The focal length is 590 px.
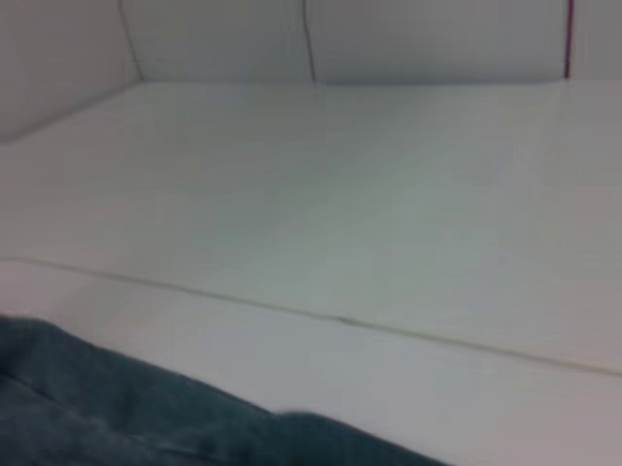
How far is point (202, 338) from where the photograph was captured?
44.1 centimetres

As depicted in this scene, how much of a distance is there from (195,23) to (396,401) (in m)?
0.897

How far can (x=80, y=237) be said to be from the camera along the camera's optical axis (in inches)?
24.37

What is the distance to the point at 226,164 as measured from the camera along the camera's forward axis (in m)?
0.750

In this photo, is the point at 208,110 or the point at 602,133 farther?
the point at 208,110

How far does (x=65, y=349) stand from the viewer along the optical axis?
392 mm

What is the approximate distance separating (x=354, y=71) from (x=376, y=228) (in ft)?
1.677

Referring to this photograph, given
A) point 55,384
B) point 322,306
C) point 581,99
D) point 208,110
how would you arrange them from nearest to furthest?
point 55,384
point 322,306
point 581,99
point 208,110

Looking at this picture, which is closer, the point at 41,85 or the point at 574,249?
the point at 574,249

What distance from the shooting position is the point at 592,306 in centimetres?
41.4

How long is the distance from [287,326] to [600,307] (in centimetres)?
22.1

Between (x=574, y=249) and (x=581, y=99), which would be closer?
(x=574, y=249)

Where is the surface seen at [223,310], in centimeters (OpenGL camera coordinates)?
(-7.5, -6.0, -46.9)

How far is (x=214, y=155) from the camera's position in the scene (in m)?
0.784

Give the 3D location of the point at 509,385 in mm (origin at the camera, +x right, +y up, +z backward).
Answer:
(116, -92, -358)

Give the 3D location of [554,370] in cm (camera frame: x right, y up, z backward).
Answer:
(14.6, -8.4, -36.5)

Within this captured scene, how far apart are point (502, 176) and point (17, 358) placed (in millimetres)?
474

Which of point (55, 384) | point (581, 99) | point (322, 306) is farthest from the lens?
point (581, 99)

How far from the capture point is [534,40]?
0.857 m

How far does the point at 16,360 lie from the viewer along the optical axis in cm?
39.8

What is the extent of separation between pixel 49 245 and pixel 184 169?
0.202 m

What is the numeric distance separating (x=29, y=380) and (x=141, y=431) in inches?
3.82

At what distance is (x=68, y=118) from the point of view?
1.019m
